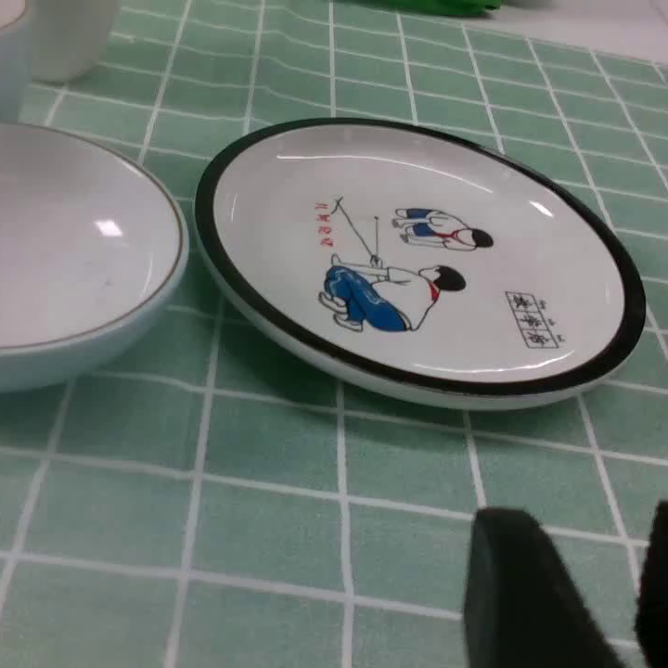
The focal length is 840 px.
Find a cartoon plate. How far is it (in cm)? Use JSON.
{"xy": [418, 260], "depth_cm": 33.7}
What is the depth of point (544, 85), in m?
0.51
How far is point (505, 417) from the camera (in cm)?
29.3
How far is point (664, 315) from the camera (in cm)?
35.4
